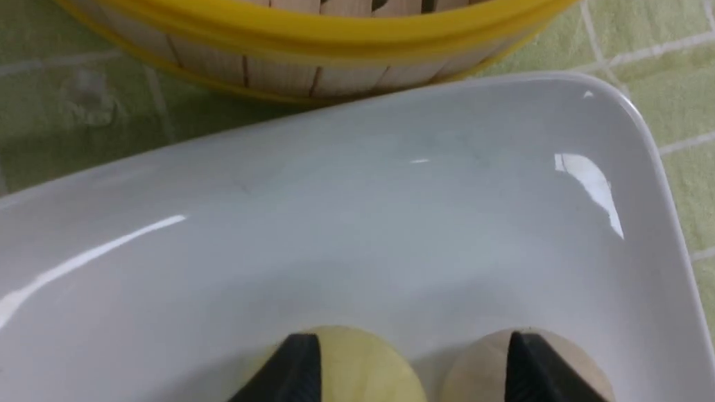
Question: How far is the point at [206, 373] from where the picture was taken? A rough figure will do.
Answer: 19 centimetres

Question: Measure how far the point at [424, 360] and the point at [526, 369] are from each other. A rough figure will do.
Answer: 10 centimetres

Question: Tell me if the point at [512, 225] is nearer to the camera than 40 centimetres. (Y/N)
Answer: Y

